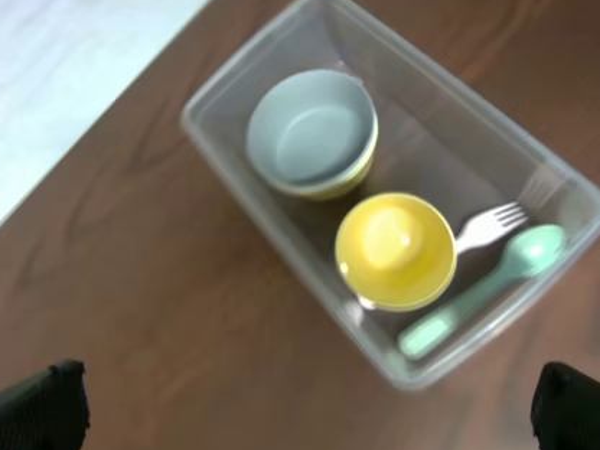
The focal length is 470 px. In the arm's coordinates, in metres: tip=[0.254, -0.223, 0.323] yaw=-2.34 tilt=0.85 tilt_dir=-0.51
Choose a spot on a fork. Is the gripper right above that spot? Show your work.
Fork: pixel (488, 227)
Spot straight below the gripper: (413, 395)
Offset right in the picture ~ 0.076 m
Offset up in the picture ~ 0.142 m
Picture right, in the arm's axes = (cos(yaw), sin(yaw)) = (cos(-2.34), sin(-2.34)) = (-0.696, -0.718)
Picture up, in the arm's axes = (-sin(yaw), cos(yaw)) = (0.718, -0.696)
Move = offset right * picture right + offset up * picture up = 0.076 * (-0.696, -0.718) + 0.142 * (0.718, -0.696) = (0.049, -0.153) m
Goal = tip + move = (0.254, -0.223) + (0.049, -0.153) = (0.303, -0.376) m
Length of the move = sqrt(0.049**2 + (-0.153)**2) = 0.161 m
Lined up (within 0.02 m)? 0.161 >= 0.02, so no
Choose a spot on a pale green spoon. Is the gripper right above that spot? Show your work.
Pale green spoon: pixel (532, 254)
Spot straight below the gripper: (413, 395)
Offset right in the picture ~ 0.104 m
Offset up in the picture ~ 0.107 m
Picture right, in the arm's axes = (cos(yaw), sin(yaw)) = (cos(-2.34), sin(-2.34)) = (-0.696, -0.718)
Picture up, in the arm's axes = (-sin(yaw), cos(yaw)) = (0.718, -0.696)
Move = offset right * picture right + offset up * picture up = 0.104 * (-0.696, -0.718) + 0.107 * (0.718, -0.696) = (0.004, -0.149) m
Goal = tip + move = (0.254, -0.223) + (0.004, -0.149) = (0.258, -0.372) m
Length of the move = sqrt(0.004**2 + (-0.149)**2) = 0.149 m
Lined up (within 0.02 m)? 0.149 >= 0.02, so no
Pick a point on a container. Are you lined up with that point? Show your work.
Container: pixel (459, 157)
Spot straight below the gripper: (413, 395)
Offset right in the picture ~ 0.059 m
Offset up in the picture ~ 0.214 m
Picture right, in the arm's axes = (cos(yaw), sin(yaw)) = (cos(-2.34), sin(-2.34)) = (-0.696, -0.718)
Picture up, in the arm's axes = (-sin(yaw), cos(yaw)) = (0.718, -0.696)
Move = offset right * picture right + offset up * picture up = 0.059 * (-0.696, -0.718) + 0.214 * (0.718, -0.696) = (0.113, -0.191) m
Goal = tip + move = (0.254, -0.223) + (0.113, -0.191) = (0.367, -0.414) m
Length of the move = sqrt(0.113**2 + (-0.191)**2) = 0.222 m
Lined up (within 0.02 m)? 0.222 >= 0.02, so no
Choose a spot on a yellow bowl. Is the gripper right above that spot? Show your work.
Yellow bowl: pixel (394, 241)
Spot straight below the gripper: (413, 395)
Offset right in the picture ~ -0.004 m
Offset up in the picture ~ 0.122 m
Picture right, in the arm's axes = (cos(yaw), sin(yaw)) = (cos(-2.34), sin(-2.34)) = (-0.696, -0.718)
Picture up, in the arm's axes = (-sin(yaw), cos(yaw)) = (0.718, -0.696)
Move = offset right * picture right + offset up * picture up = -0.004 * (-0.696, -0.718) + 0.122 * (0.718, -0.696) = (0.090, -0.082) m
Goal = tip + move = (0.254, -0.223) + (0.090, -0.082) = (0.344, -0.305) m
Length of the move = sqrt(0.090**2 + (-0.082)**2) = 0.122 m
Lined up (within 0.02 m)? 0.122 >= 0.02, so no
